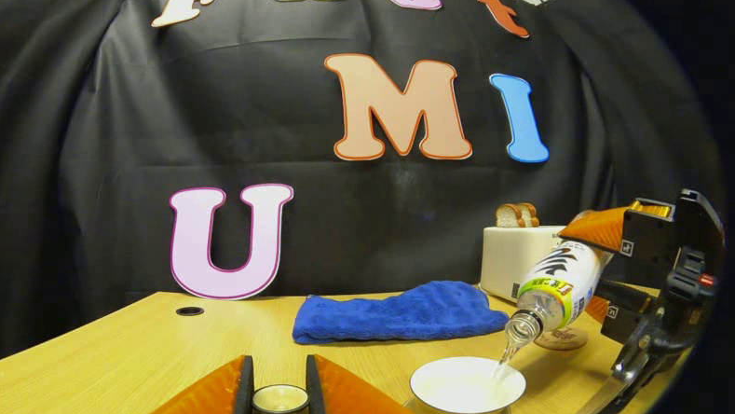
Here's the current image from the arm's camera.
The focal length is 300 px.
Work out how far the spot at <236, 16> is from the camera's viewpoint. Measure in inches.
25.3 in.
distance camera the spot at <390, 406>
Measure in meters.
0.094 m.
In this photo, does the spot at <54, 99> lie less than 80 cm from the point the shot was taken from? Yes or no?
Yes.
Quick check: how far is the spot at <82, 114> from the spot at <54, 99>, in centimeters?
8.7 cm.
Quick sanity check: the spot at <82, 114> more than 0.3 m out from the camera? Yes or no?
Yes.
